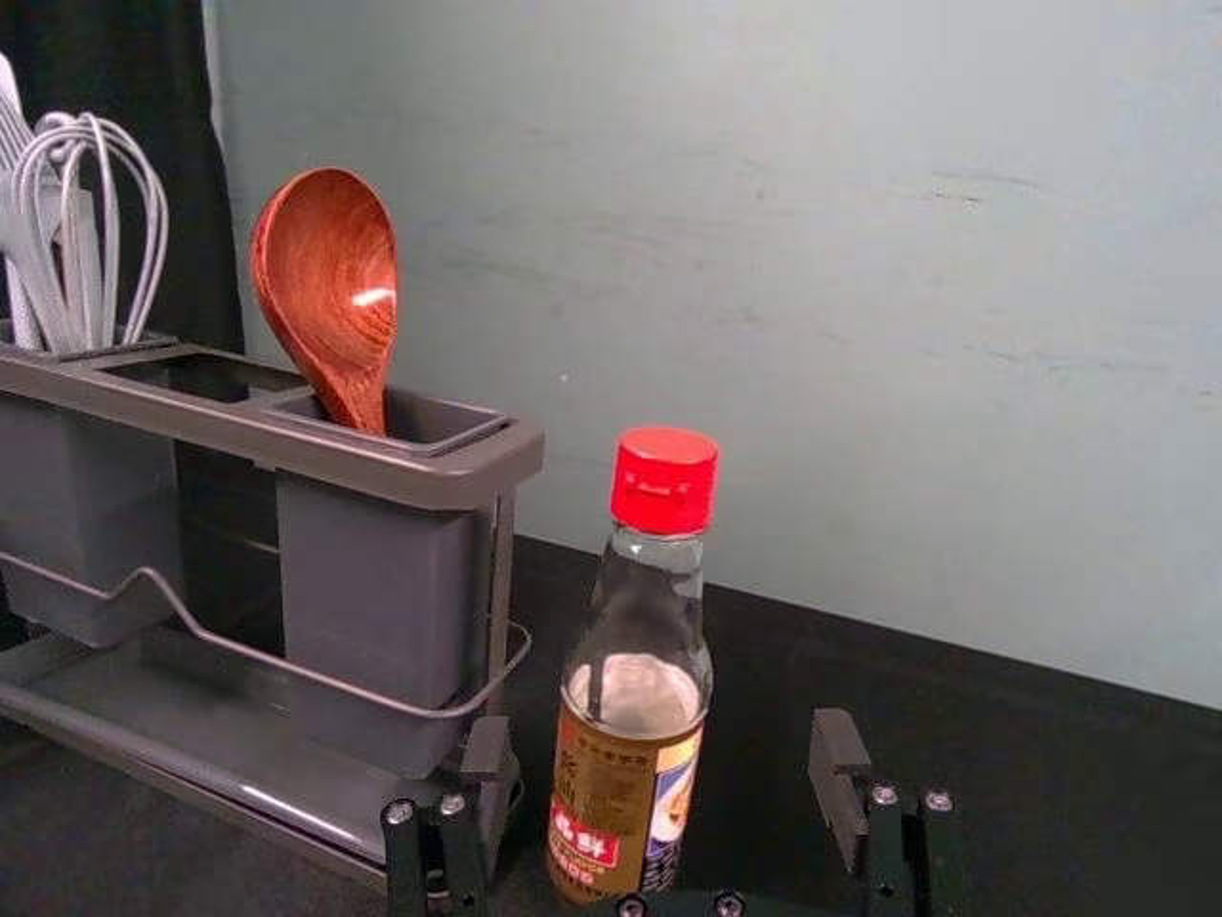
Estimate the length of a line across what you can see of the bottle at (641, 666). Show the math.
True size ≈ 4.4 cm
Edges: (569, 660), (710, 673)
Apparent size = √((710 − 569)² + (673 − 660)²) = 142 px
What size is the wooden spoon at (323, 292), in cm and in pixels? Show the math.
True size ≈ 7.4 cm
Edges: (323, 169), (323, 404)
Apparent size = 404 − 169 = 235 px
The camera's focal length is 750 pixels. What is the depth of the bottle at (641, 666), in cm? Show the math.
Depth = focal length × true size ÷ apparent size = 750 × 4.4 ÷ 142 = 23.2 cm
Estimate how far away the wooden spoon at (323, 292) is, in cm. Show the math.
Depth = focal length × true size ÷ apparent size = 750 × 7.4 ÷ 235 = 23.6 cm
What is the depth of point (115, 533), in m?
0.290
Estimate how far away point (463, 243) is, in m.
0.818
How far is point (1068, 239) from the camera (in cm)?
63.9
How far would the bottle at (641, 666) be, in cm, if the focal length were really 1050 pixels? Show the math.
Depth = focal length × true size ÷ apparent size = 1050 × 4.4 ÷ 142 = 32.5 cm
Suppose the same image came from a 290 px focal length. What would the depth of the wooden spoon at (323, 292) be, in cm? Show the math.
Depth = focal length × true size ÷ apparent size = 290 × 7.4 ÷ 235 = 9.1 cm
